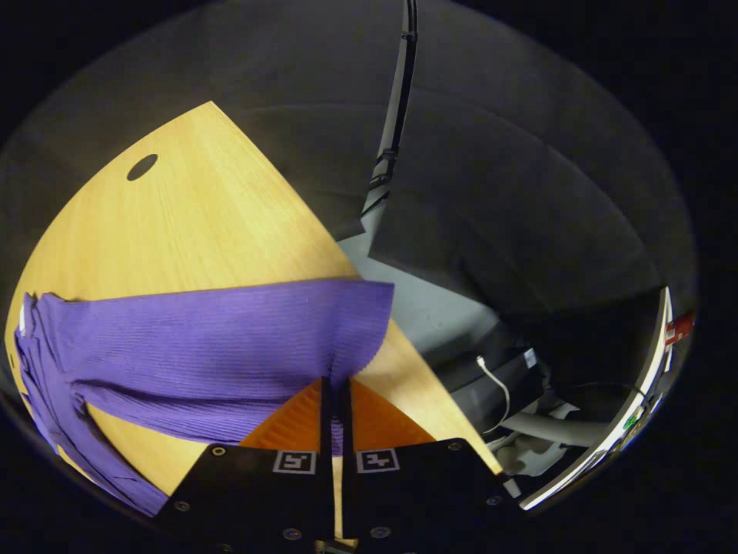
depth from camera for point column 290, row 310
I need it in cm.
14 centimetres.
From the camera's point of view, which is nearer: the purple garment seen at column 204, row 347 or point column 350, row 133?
The purple garment seen at column 204, row 347.
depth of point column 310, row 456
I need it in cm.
6 centimetres.
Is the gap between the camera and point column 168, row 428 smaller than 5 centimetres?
No.
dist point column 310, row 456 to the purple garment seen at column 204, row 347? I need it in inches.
4 inches.
